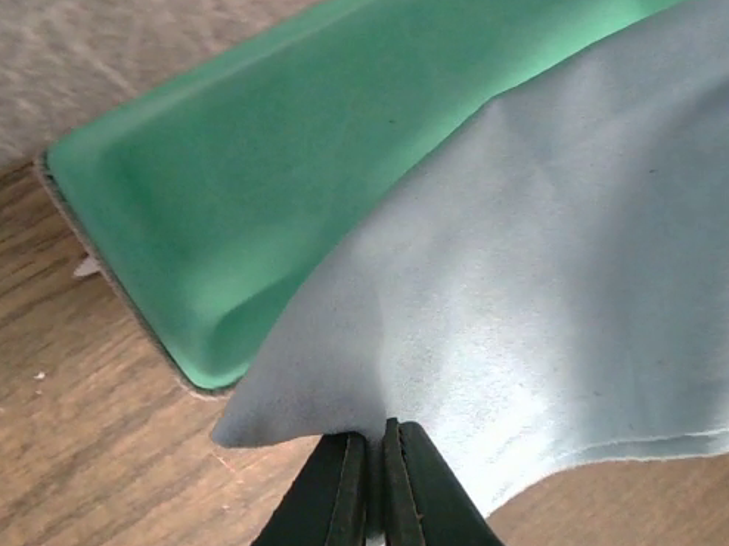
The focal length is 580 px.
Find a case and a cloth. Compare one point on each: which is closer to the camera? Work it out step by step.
Case: at (338, 152), depth ≈ 14.2 cm
Cloth: at (588, 257), depth ≈ 9.3 cm
Depths: 9.3 < 14.2
Closer to the camera: cloth
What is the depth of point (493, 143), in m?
0.09
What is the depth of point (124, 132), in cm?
12.7
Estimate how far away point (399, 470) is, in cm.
7.4
